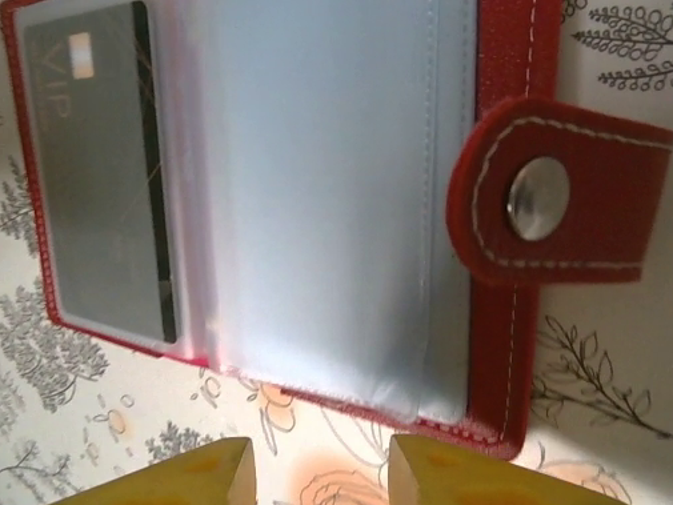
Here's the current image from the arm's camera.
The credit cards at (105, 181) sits 14 centimeters from the camera.
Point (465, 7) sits 9 centimeters from the camera.
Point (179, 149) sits 12 centimeters from the camera.
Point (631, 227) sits 7 centimeters from the camera.
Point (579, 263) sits 7 centimeters from the camera.
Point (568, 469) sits 10 centimeters from the camera.
